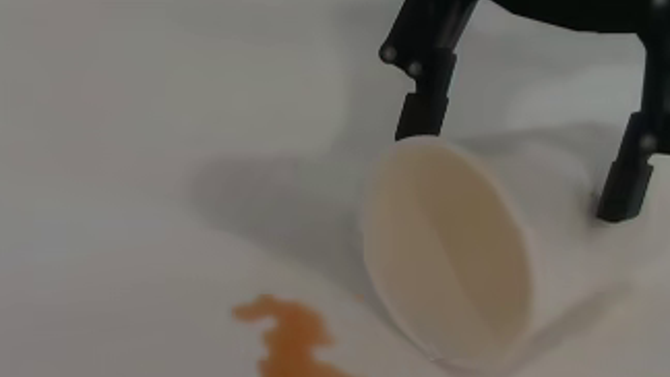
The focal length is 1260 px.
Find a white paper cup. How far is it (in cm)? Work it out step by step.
Position in the image: (484, 239)
Endpoints: (504, 135), (520, 350)
Apparent size = sqrt((520 - 504)**2 + (350 - 135)**2) = 216 px
Actual size ~ 6.8 cm
Distance = focal length * actual size / apparent size = 1260 * 6.8 / 216 = 39.7 cm
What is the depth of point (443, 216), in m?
0.401
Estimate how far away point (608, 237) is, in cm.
40.8
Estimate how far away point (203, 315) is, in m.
0.423
